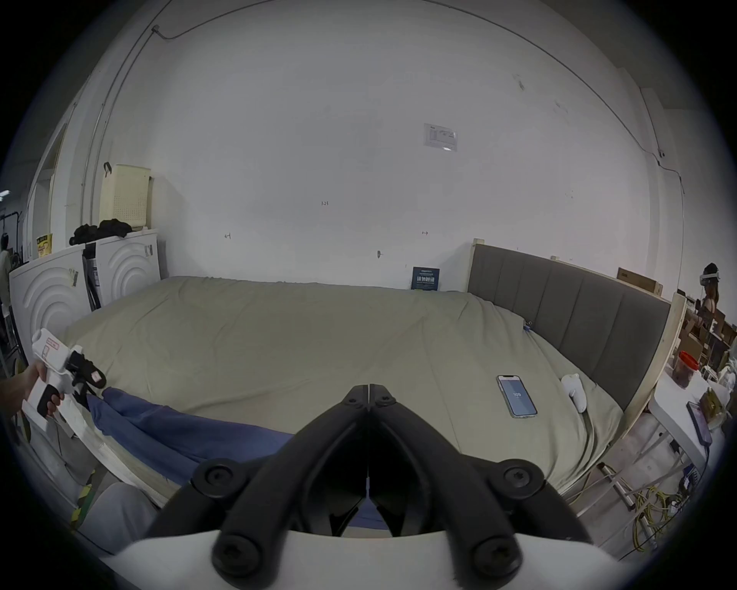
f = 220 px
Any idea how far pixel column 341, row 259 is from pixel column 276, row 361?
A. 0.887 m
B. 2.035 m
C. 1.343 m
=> A
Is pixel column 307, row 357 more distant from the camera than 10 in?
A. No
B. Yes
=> B
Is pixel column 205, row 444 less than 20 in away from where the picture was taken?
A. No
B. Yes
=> B
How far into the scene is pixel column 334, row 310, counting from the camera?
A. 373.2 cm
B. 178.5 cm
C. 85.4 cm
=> C
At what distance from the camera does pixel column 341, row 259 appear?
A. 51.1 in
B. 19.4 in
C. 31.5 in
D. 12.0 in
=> A
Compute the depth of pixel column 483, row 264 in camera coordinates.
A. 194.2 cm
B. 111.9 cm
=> B
